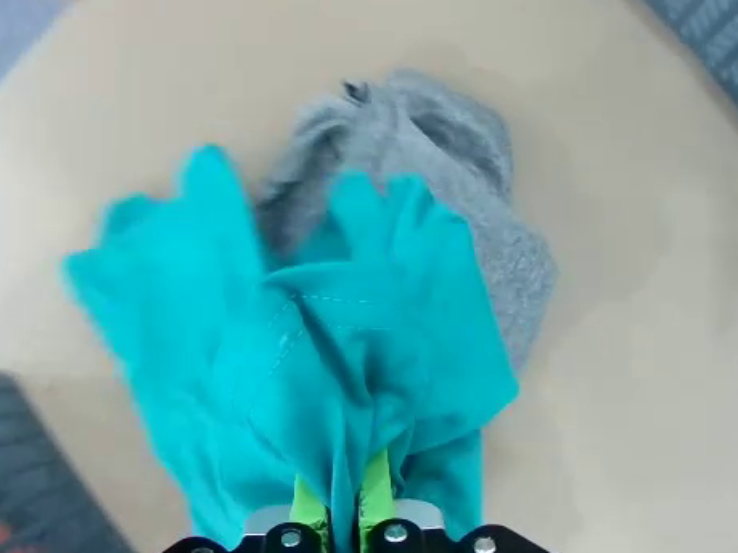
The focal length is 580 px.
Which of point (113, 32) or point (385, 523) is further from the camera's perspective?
point (113, 32)

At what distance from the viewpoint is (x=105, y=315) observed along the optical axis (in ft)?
0.814

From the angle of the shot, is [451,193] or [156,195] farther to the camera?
[156,195]

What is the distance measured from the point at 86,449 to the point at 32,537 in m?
0.079

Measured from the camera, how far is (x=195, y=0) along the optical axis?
0.307m

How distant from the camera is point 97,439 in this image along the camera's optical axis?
31.5 cm

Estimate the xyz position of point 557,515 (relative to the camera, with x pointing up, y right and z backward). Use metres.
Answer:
(-0.132, 0.106, -0.293)

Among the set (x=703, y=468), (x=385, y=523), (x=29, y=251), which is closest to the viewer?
(x=385, y=523)

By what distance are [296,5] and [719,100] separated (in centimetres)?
25.0

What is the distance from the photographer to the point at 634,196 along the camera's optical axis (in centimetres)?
29.0

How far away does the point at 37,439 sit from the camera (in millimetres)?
302

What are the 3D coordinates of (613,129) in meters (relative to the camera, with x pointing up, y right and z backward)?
(0.079, 0.133, -0.290)

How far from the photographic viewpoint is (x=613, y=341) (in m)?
0.291

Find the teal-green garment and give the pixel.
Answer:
[288,344]

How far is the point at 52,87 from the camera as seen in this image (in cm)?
31.5

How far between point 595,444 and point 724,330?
98mm

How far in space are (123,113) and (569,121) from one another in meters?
0.253

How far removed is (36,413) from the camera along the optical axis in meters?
0.317

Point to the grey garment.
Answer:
(489,209)
